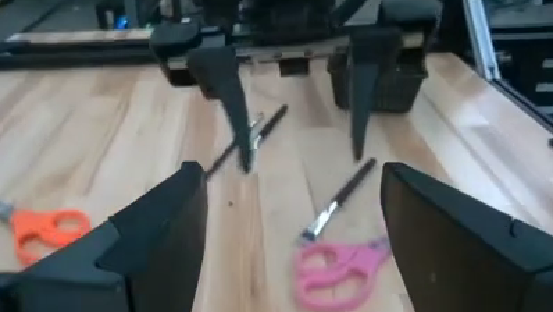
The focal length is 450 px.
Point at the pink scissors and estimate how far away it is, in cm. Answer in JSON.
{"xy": [359, 259], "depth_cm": 33.0}
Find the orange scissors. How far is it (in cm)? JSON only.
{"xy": [34, 226], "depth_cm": 36.4}
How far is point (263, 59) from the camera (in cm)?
30.2
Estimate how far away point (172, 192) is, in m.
0.09
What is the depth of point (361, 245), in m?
0.34
